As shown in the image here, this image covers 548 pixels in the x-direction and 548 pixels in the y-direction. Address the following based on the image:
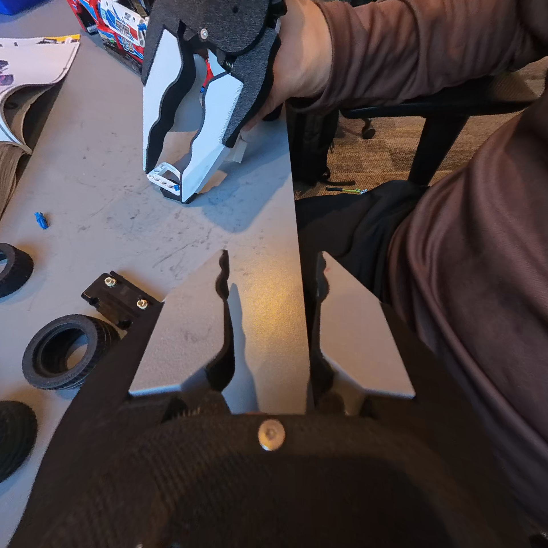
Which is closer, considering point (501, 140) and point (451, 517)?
point (451, 517)

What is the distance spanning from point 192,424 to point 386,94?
0.353 m

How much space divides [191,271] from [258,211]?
0.078 m

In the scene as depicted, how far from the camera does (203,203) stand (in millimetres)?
211

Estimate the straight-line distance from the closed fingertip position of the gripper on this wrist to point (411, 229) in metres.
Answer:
0.152

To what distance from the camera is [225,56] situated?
15.5cm

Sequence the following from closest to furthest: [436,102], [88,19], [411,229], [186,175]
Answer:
[186,175] → [411,229] → [436,102] → [88,19]

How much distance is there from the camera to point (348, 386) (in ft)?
0.211

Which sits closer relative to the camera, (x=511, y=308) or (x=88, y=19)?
(x=511, y=308)

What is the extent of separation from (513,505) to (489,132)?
1.754 metres

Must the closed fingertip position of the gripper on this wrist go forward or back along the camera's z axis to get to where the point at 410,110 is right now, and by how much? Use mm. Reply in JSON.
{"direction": "forward", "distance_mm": 133}

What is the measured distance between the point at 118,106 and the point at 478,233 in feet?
1.278

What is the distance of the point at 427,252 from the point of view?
19.9 cm

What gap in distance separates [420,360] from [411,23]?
1.068 feet

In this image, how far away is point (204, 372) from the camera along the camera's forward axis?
6.7cm

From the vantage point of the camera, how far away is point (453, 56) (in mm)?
243

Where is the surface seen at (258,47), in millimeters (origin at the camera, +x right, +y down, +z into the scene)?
(-10, -146, 148)

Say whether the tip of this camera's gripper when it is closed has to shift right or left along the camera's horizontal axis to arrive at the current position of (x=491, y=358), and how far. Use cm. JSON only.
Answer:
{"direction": "right", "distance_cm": 14.5}

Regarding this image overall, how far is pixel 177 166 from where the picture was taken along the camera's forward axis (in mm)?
231

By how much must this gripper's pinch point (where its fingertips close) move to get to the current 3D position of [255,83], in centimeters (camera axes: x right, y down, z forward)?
(-1.2, -11.2, 0.1)

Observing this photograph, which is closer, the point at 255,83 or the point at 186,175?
the point at 255,83

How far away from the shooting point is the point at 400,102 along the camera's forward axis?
28.2 centimetres

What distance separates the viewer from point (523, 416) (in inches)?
5.68

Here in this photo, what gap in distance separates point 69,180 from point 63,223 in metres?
0.054

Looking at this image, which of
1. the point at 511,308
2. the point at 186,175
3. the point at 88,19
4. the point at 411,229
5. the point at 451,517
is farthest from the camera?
the point at 88,19

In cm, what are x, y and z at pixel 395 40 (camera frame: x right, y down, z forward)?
(12.1, -23.2, 22.8)

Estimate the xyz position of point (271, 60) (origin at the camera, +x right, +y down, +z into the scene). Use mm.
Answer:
(-2, -141, 151)
